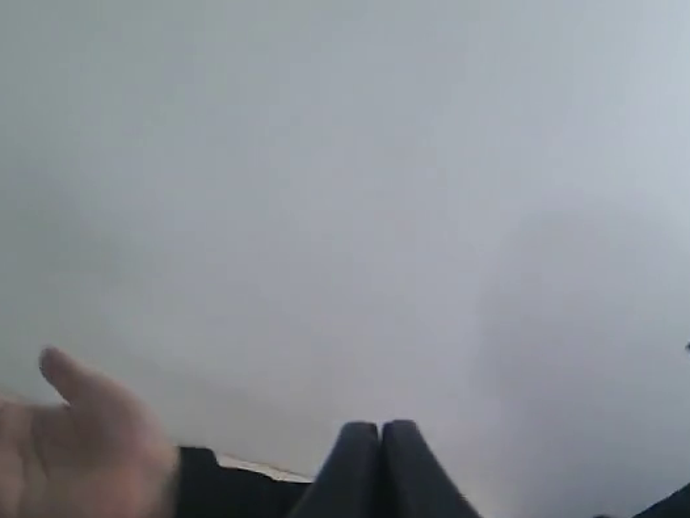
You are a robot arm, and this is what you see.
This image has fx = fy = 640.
Q: With respect to the black sleeve located at (230, 510), does a leftward slide of the gripper in the camera image move it toward it or away from it?
A: toward it
Q: Suppose a hand presses on the camera-view right side of the black sleeve located at (230, 510) and shoves it sideways; will the black sleeve located at (230, 510) go away from the gripper or toward the gripper?
A: away from the gripper
